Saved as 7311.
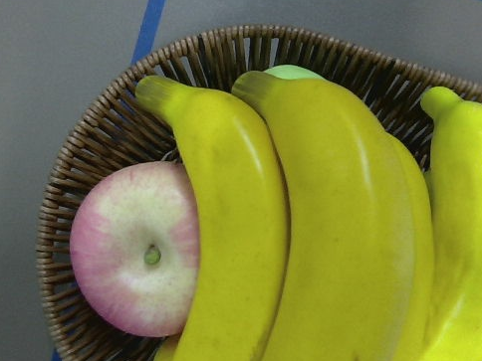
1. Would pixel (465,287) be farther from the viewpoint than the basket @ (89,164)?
no
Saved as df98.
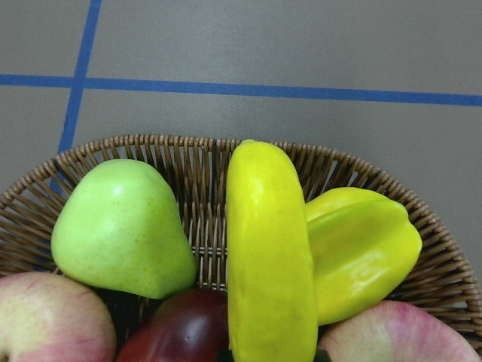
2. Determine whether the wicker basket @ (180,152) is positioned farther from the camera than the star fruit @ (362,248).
yes
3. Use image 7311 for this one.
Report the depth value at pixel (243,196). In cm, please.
14.6
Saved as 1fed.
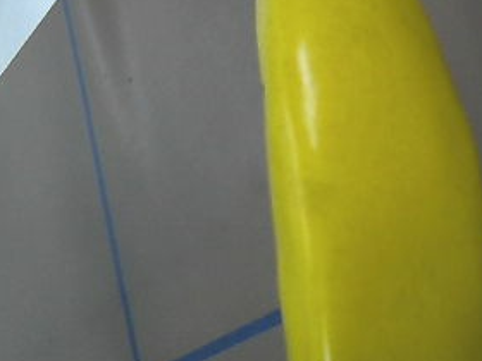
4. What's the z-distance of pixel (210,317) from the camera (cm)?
65.6
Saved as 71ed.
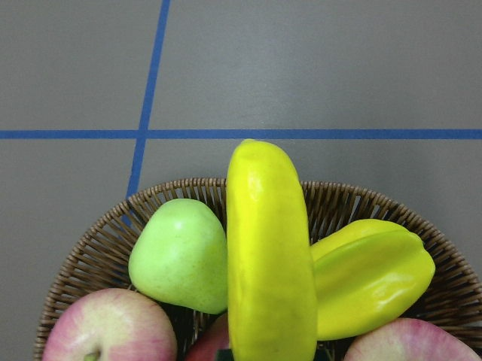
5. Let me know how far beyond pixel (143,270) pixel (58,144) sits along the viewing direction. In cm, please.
14.2
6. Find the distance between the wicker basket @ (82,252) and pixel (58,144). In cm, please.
15.9
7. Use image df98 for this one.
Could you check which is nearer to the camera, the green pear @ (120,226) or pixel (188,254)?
green pear @ (120,226)
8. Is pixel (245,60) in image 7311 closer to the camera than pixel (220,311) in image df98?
no
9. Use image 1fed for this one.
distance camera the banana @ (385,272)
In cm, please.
11.3
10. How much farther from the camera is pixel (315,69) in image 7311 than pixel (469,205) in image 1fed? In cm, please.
12.6
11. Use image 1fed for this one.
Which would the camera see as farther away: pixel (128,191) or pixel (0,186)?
pixel (0,186)
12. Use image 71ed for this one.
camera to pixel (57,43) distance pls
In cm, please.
42.3
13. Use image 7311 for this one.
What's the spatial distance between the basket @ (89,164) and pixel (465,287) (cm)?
18.4
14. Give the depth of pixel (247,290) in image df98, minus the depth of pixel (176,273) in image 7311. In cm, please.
-7.4
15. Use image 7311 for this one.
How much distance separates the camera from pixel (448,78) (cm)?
23.4
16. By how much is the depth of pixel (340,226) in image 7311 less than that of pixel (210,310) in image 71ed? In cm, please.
9.7
